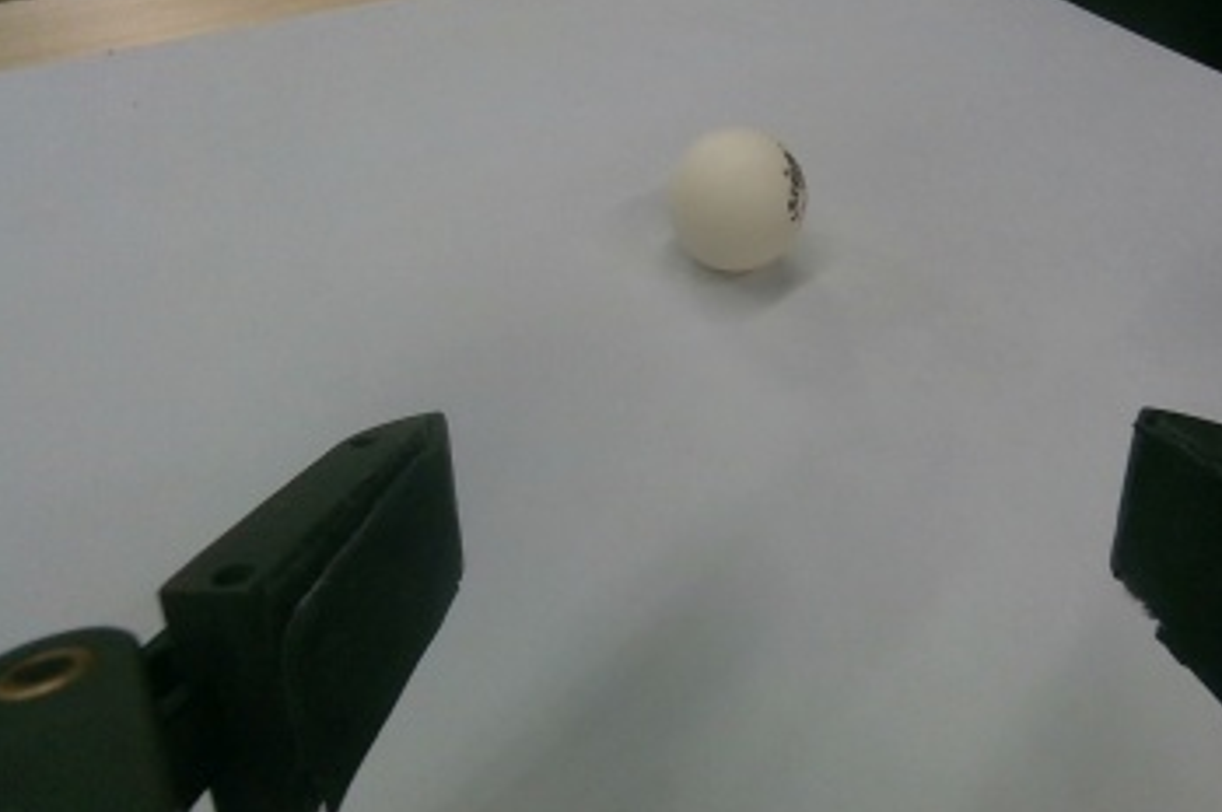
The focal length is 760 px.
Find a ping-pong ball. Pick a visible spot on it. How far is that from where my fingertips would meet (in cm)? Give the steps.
Where the fingertips would meet: pixel (776, 449), depth: about 11.4 cm
Ping-pong ball: pixel (740, 197), depth: about 20.0 cm
Forward = object depth - fingertip depth = 20.0 - 11.4 = 8.6 cm
Right of the fingertips: about -0.2 cm
Down from the fingertips: about -6.1 cm
Distance = sqrt(forward^2 + right^2 + down^2) = sqrt(8.6^2 + (-0.2)^2 + (-6.1)^2) = 10.5 cm
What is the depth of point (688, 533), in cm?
17.0
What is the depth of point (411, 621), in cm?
8.0
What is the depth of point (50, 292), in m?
0.19
